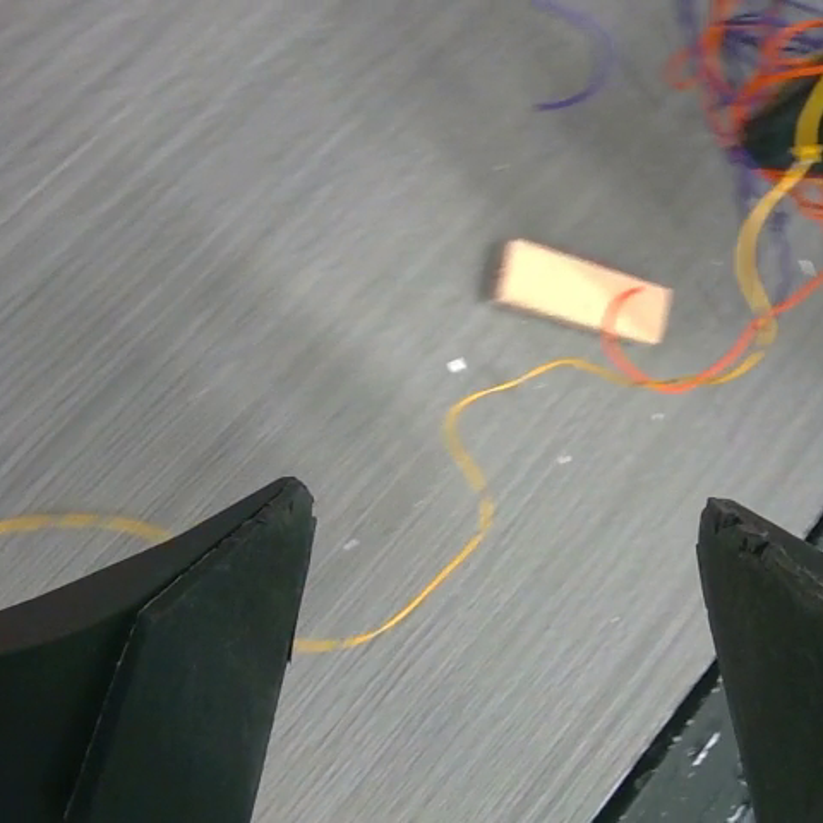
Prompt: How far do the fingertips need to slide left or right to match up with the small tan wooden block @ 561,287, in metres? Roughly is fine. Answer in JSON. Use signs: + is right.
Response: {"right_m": 0.02}

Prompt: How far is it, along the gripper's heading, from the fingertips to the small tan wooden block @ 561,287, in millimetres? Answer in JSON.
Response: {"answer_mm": 148}

